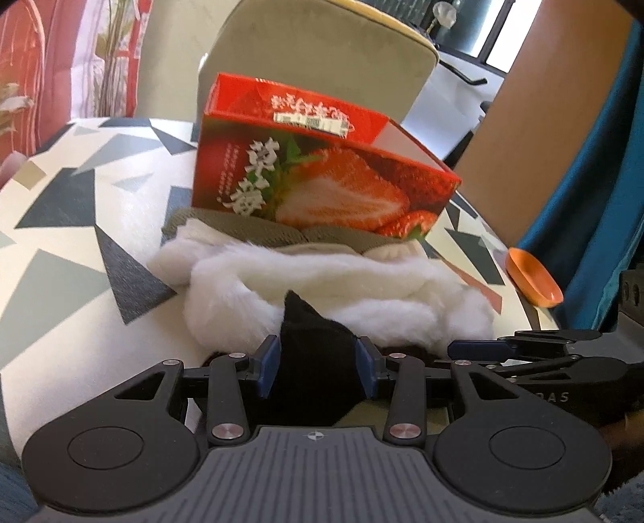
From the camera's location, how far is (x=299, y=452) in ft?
0.177

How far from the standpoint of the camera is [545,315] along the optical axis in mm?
443

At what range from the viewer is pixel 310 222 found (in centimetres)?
33.3

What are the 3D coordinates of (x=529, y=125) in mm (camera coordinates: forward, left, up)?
(556, -542, 374)

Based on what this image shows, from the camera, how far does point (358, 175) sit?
0.989 feet

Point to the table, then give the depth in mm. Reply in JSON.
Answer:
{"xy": [60, 241], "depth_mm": 221}

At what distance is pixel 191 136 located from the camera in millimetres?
462

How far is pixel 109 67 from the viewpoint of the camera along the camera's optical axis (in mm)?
458

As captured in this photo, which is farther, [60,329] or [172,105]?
[172,105]

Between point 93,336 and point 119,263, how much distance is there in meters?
0.081

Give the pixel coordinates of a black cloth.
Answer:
(314, 346)

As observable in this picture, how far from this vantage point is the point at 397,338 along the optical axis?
224mm

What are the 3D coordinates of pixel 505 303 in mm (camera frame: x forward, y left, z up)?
(412, -302, -51)

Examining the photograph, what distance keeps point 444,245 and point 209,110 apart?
1.337ft

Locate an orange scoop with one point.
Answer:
(531, 278)

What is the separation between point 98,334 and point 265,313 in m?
0.138

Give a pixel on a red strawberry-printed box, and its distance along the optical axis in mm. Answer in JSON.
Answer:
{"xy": [322, 177], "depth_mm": 294}

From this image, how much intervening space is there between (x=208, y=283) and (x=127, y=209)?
0.622 feet

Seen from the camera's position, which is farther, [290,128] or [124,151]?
[124,151]

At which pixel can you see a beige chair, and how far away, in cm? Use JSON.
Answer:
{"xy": [322, 52], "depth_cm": 43.0}

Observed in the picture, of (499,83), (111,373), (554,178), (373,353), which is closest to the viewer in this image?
(373,353)

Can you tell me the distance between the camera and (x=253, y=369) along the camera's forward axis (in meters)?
0.100
